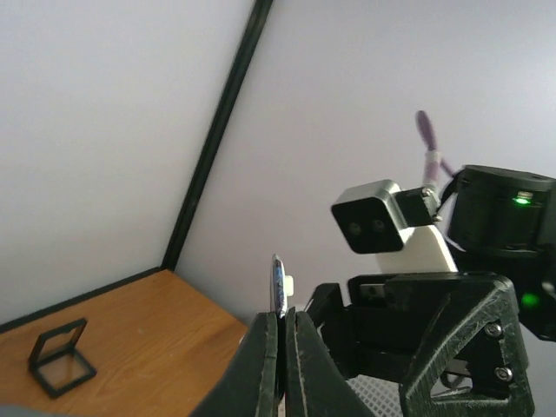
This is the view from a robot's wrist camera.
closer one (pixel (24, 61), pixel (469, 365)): Pixel (469, 365).
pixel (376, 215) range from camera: 20.4cm.
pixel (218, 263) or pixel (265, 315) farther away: Pixel (218, 263).
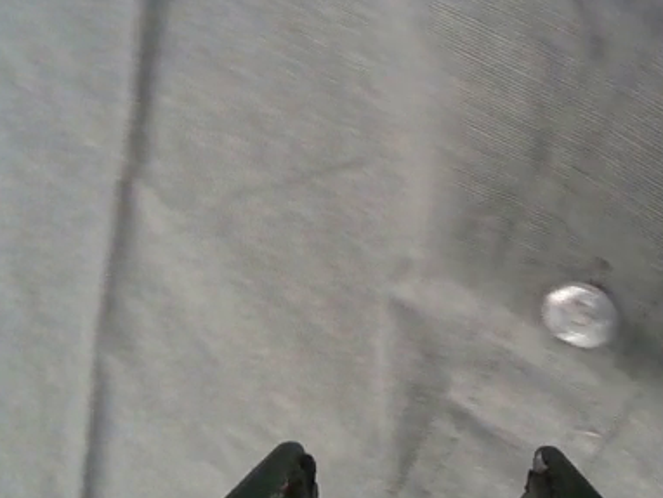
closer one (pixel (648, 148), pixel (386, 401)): Pixel (648, 148).
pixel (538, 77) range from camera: 11.0cm.
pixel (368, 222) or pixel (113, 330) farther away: Pixel (113, 330).
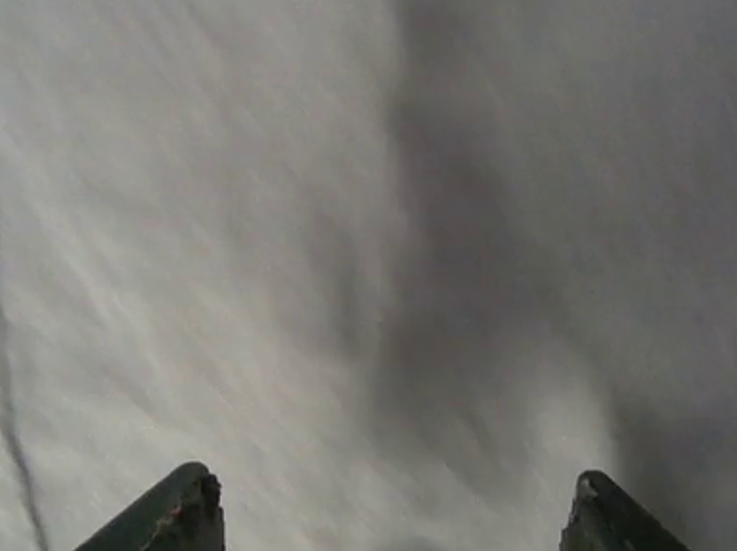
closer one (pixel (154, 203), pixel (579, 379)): Pixel (579, 379).
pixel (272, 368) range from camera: 13.5cm.
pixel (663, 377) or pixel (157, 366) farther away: Pixel (157, 366).
